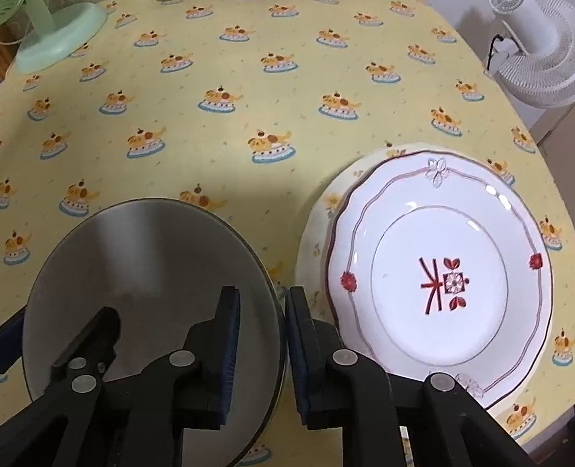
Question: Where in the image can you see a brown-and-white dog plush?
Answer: I don't see any brown-and-white dog plush in this image.

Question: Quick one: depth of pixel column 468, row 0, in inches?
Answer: 19.7 inches from the camera.

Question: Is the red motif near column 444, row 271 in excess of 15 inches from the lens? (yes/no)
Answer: no

